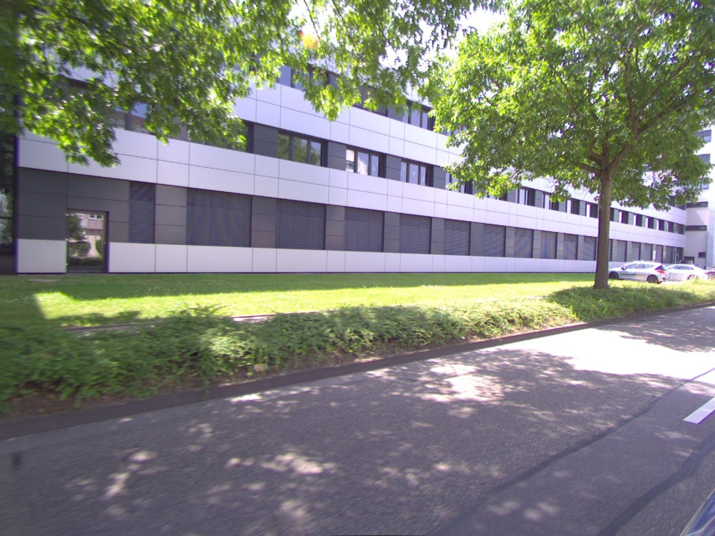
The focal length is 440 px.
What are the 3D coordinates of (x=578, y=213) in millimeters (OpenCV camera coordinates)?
(19800, -4671, 38758)

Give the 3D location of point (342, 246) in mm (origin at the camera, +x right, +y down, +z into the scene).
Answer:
(-758, -1049, 22952)

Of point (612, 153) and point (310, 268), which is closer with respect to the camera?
point (612, 153)

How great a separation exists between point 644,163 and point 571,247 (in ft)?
85.6

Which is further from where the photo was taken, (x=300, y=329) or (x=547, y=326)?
(x=547, y=326)

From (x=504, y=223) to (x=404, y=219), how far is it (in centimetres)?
994

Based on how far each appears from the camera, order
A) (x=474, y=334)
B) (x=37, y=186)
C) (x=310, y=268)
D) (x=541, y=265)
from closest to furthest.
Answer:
(x=474, y=334) < (x=37, y=186) < (x=310, y=268) < (x=541, y=265)

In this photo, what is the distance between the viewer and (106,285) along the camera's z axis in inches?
511

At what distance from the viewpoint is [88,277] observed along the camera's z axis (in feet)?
49.1

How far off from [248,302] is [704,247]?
7198 cm

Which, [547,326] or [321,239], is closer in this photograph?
[547,326]

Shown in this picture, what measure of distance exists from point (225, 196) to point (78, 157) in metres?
9.66

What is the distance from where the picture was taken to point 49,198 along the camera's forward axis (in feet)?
50.6

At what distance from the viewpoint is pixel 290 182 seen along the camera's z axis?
68.2 ft

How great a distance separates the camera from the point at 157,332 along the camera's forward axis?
17.6ft

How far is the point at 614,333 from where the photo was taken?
927cm

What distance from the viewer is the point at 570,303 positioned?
11.2 metres

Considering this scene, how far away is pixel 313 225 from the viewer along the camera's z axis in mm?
22008

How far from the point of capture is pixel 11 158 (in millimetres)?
15952

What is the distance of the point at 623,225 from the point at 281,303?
45500 mm

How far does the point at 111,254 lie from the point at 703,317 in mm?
19441

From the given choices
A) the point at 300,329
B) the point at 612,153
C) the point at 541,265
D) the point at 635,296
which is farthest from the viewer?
the point at 541,265

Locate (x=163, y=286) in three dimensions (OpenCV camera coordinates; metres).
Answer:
(-5.76, 0.52, 13.52)
